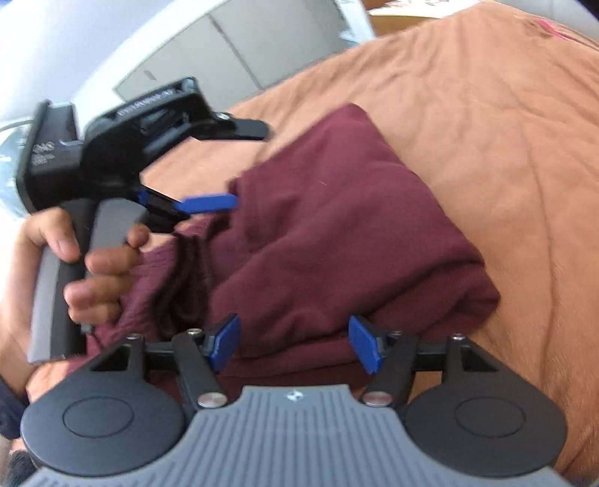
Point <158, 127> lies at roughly 14.1 centimetres from the camera.
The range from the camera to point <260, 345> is 16.2 centimetres.
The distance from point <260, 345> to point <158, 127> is 14.7 centimetres.
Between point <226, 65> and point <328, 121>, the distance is 272.2 centimetres.
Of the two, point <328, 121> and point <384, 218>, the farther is point <328, 121>.
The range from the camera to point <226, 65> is 224.2 centimetres.
